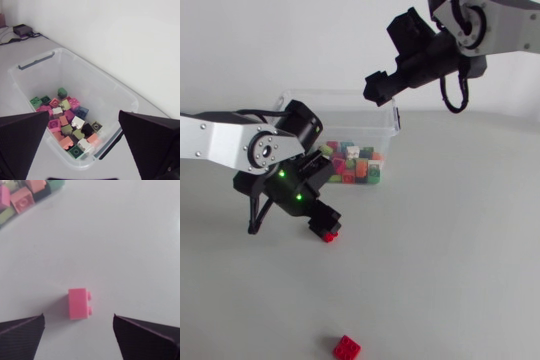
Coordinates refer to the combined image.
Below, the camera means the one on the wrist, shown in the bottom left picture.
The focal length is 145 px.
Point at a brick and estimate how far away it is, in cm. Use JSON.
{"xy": [79, 304], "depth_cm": 14.5}
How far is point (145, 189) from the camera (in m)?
0.220
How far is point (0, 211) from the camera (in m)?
0.169
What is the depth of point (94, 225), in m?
0.199
